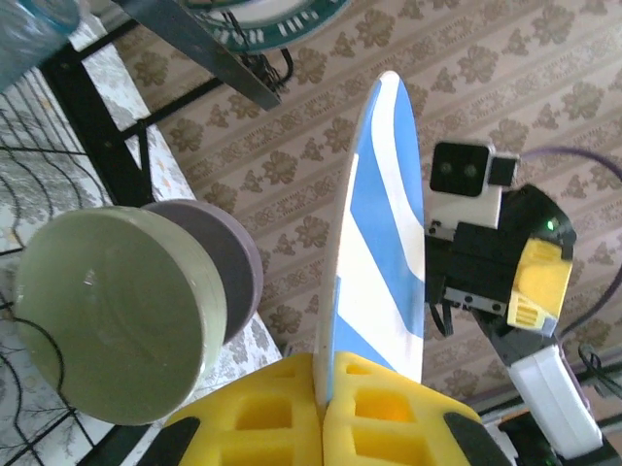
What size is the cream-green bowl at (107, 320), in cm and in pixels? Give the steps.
True size ≈ 15.1 cm
Edges: (30, 241), (201, 375)
Size in pixels = √((201 - 30)² + (375 - 241)²) = 217 px
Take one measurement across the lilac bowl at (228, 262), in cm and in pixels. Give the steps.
True size ≈ 12.6 cm
Edges: (183, 199), (252, 314)
Size in pixels = √((252 - 183)² + (314 - 199)²) = 134 px
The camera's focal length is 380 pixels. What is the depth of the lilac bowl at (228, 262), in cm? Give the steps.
Depth = focal length × true size / size in pixels = 380 × 12.6 / 134 = 35.7 cm
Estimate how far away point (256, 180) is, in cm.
74.5
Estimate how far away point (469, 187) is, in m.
0.29
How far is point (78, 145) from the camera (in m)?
0.45
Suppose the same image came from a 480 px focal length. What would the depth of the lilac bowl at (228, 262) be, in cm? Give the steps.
Depth = focal length × true size / size in pixels = 480 × 12.6 / 134 = 45.1 cm
